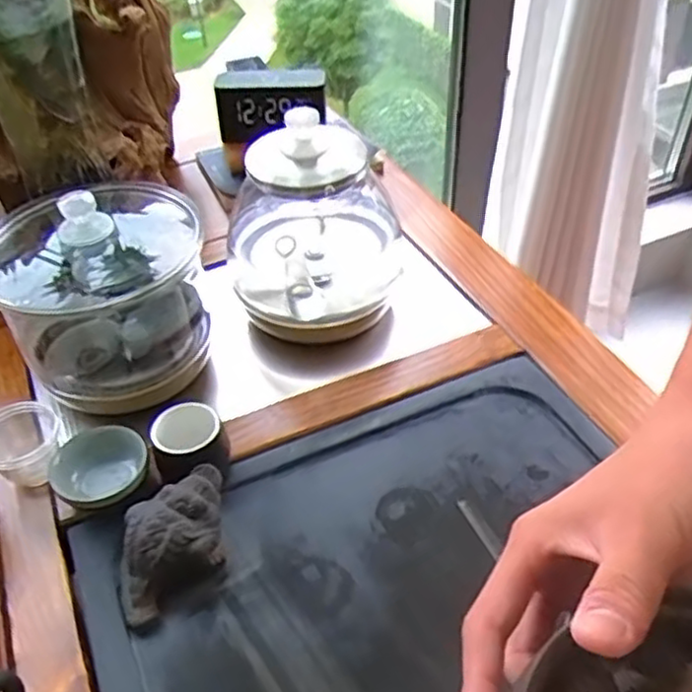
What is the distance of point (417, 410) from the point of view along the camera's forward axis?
52.6 centimetres

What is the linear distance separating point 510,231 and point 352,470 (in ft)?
2.735

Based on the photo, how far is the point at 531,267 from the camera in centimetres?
124.1

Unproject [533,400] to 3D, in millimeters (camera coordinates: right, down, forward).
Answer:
(140, 42, 526)

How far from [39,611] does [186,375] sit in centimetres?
19.9

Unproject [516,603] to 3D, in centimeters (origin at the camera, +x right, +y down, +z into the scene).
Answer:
(6.5, 9.9, 26.4)

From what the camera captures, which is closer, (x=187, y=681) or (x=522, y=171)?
(x=187, y=681)

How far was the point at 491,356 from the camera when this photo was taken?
0.559m

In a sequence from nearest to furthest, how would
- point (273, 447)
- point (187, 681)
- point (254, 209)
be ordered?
point (187, 681)
point (273, 447)
point (254, 209)

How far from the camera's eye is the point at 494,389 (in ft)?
1.756

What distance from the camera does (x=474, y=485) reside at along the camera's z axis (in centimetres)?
47.5

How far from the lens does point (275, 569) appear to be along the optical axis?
0.435m

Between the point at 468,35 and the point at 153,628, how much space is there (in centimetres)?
112.9

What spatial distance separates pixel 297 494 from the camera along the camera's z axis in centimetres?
47.3

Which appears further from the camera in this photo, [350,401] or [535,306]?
[535,306]

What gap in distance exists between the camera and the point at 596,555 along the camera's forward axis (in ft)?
0.825

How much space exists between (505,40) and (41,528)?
44.28 inches

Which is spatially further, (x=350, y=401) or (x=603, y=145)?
(x=603, y=145)

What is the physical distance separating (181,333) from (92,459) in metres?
0.111

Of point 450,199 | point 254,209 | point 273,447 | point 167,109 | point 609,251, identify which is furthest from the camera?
point 450,199

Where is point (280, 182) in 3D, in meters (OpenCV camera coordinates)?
(-0.050, -0.123, 0.540)

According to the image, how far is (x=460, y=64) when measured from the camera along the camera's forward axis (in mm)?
1258

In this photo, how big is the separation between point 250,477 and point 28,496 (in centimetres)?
15.7
